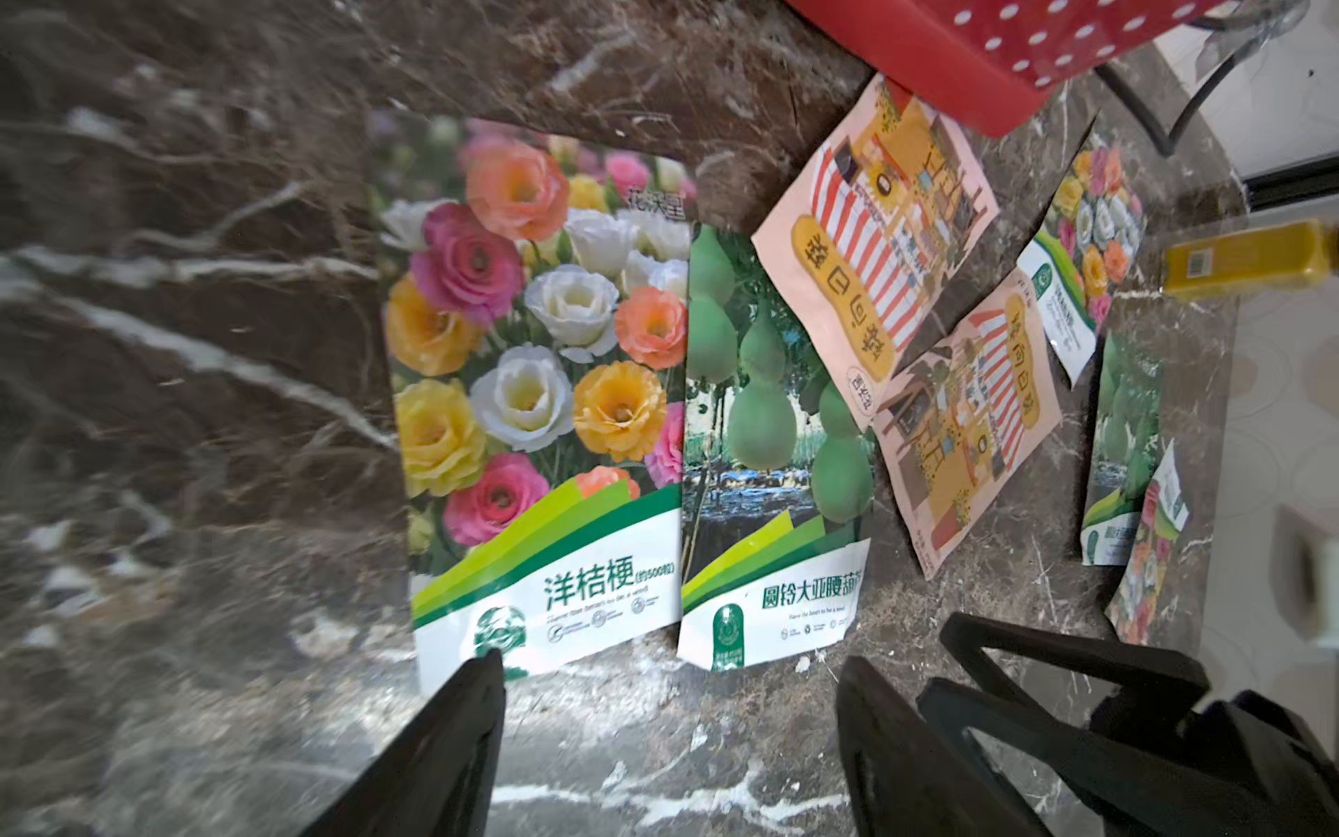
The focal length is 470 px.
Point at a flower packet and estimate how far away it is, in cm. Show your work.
Position in the image: (537, 231)
Opposite edges: (395, 402), (683, 397)
Span in the image = √((683 - 395)² + (402 - 397)²) = 288 px
True span ≈ 10.3 cm
Distance = focal length · true span / span in the image = 470 · 10.3 / 288 = 16.8 cm
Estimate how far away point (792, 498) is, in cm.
21.7
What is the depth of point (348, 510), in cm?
14.0
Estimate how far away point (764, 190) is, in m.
0.213
